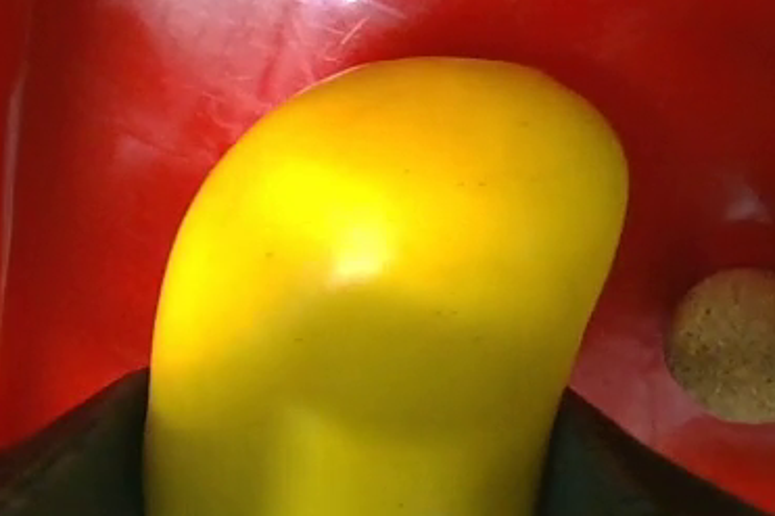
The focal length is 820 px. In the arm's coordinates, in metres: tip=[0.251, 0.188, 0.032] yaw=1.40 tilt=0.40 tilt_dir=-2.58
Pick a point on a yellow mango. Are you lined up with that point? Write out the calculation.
Yellow mango: pixel (374, 360)
Going straight down, the gripper lands at: (339, 392)
Error right in the image ≈ 0.015 m
Error up in the image ≈ 0.034 m
Image right, in the arm's axes = (cos(yaw), sin(yaw)) = (cos(1.40), sin(1.40)) = (0.170, 0.985)
Image up, in the arm's axes = (-sin(yaw), cos(yaw)) = (-0.985, 0.170)
Move = error right * image right + error up * image up = 0.015 * (0.170, 0.985) + 0.034 * (-0.985, 0.170) = (-0.031, 0.021) m
Goal = tip + move = (0.251, 0.188) + (-0.031, 0.021) = (0.220, 0.209) m
Distance to move = sqrt((-0.031)^2 + 0.021^2) = 0.037 m
Lined up (within 0.02 m)? 0.037 >= 0.02, so no
